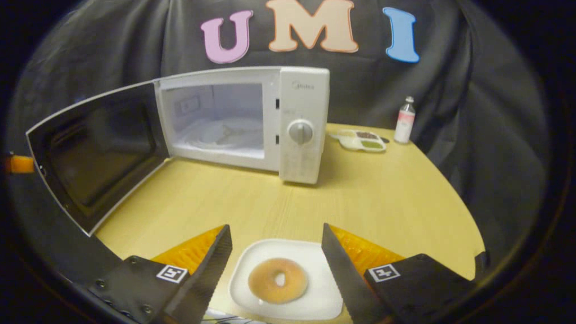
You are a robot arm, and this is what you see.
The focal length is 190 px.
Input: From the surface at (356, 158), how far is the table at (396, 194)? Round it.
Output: Roughly 0.18 m.
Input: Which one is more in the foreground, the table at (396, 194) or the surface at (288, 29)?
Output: The table at (396, 194).
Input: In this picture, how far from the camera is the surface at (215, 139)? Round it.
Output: Roughly 0.45 m.
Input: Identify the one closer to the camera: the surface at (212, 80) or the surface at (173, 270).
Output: The surface at (173, 270).
